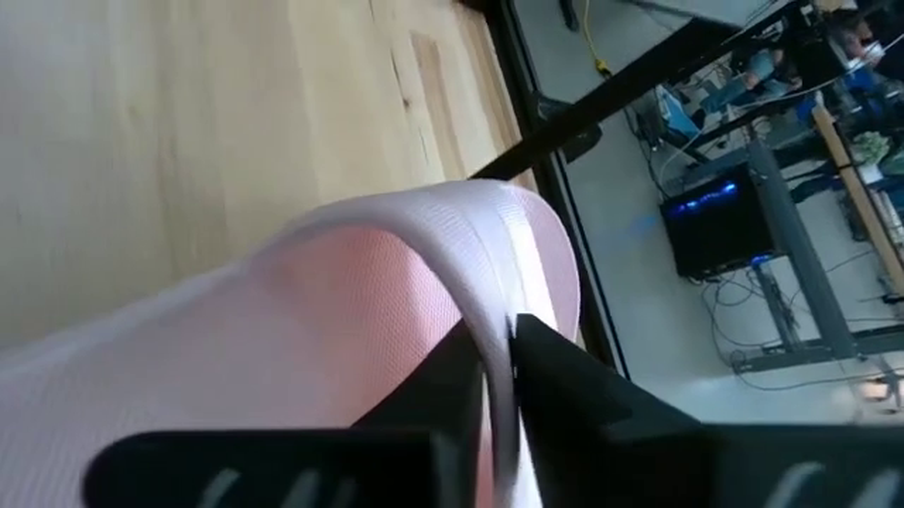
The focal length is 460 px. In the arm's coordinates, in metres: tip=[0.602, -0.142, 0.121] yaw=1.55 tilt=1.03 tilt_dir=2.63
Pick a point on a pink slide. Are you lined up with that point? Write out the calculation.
Pink slide: pixel (284, 339)
Spot straight below the gripper: (356, 388)
Error right in the image ≈ -0.024 m
Error up in the image ≈ 0.016 m
Image right, in the arm's axes = (cos(yaw), sin(yaw)) = (cos(1.55), sin(1.55)) = (0.021, 1.000)
Image up, in the arm's axes = (-sin(yaw), cos(yaw)) = (-1.000, 0.021)
Move = error right · image right + error up · image up = -0.024 · (0.021, 1.000) + 0.016 · (-1.000, 0.021) = (-0.017, -0.024) m
New position = tip + move = (0.602, -0.142) + (-0.017, -0.024) = (0.585, -0.166) m
Length of the move = √((-0.017)² + (-0.024)²) = 0.029 m
Lined up (within 0.02 m)? 0.029 ≥ 0.02, so no
